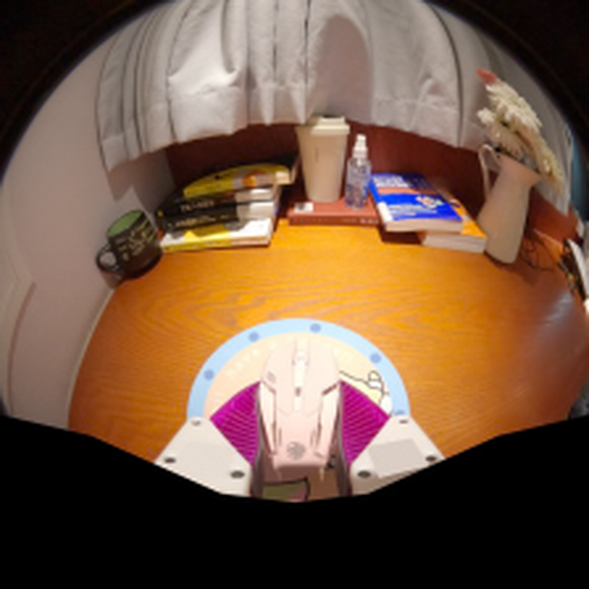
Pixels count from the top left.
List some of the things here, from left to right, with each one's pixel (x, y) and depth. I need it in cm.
- black mug: [135, 243], 30.2 cm
- black book: [177, 203], 36.8 cm
- yellow book: [240, 232], 35.4 cm
- round blue mouse pad: [240, 361], 23.4 cm
- yellow book: [253, 174], 35.4 cm
- red book: [301, 211], 38.7 cm
- white cup with lid: [322, 140], 30.1 cm
- clear spray bottle: [358, 166], 32.0 cm
- blue book: [403, 201], 34.9 cm
- yellow book: [469, 237], 31.1 cm

